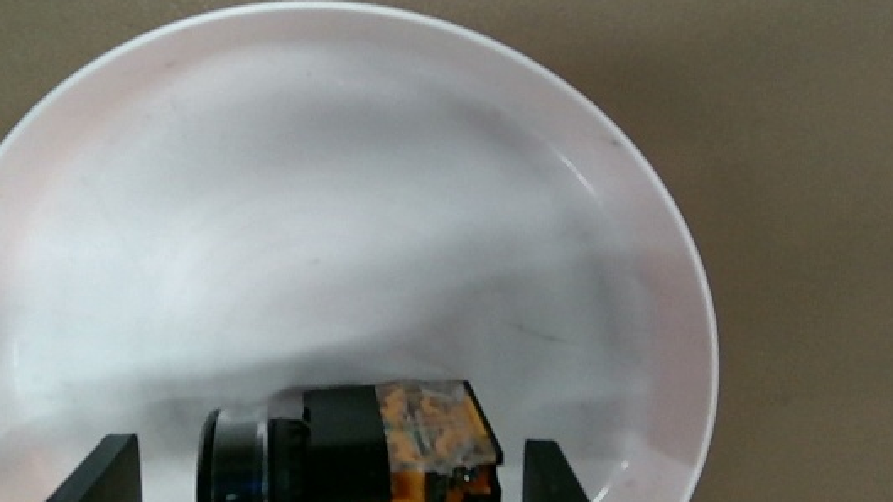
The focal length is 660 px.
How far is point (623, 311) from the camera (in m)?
0.161
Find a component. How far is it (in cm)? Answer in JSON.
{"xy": [385, 463], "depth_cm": 14.2}
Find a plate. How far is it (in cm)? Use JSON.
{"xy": [272, 198], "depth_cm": 16.1}
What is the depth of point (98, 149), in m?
0.153
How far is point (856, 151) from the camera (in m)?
0.155
